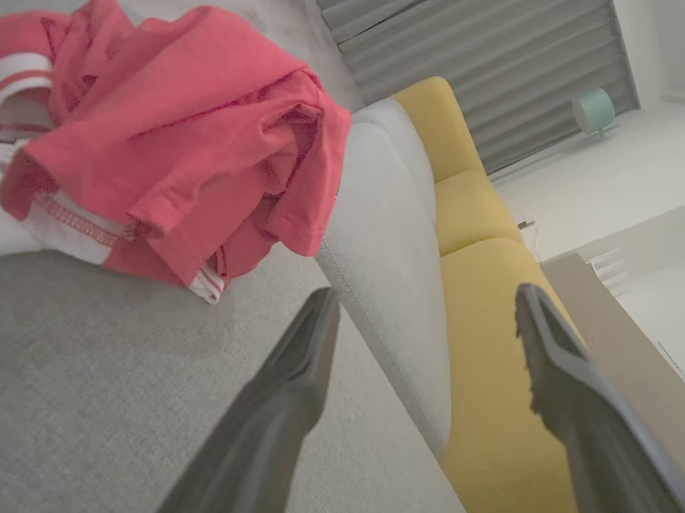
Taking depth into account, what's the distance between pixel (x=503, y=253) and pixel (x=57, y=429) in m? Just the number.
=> 1.5
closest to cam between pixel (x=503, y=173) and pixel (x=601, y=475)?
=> pixel (x=601, y=475)
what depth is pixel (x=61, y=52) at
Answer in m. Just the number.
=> 0.2
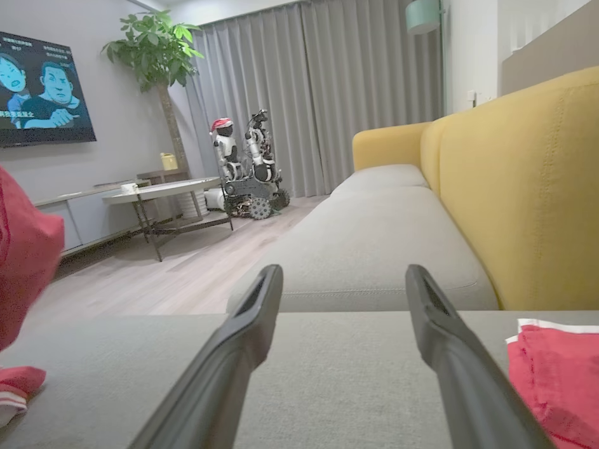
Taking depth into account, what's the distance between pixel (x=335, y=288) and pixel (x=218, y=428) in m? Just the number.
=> 0.6
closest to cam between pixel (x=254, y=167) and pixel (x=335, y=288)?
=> pixel (x=335, y=288)
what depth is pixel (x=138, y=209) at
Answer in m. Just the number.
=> 2.7
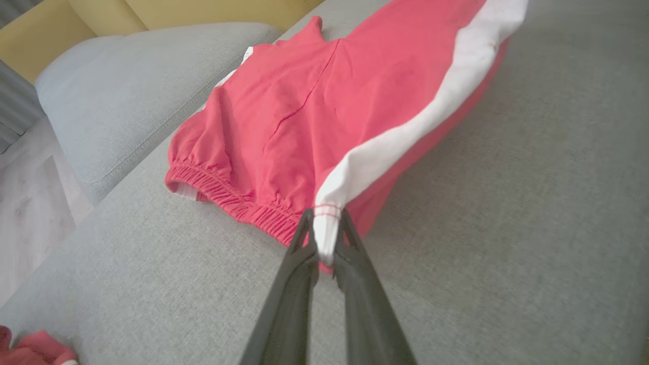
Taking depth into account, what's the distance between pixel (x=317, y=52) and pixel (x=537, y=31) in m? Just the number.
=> 0.2
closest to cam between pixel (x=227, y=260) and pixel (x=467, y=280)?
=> pixel (x=467, y=280)
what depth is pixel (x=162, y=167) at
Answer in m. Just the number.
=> 0.3
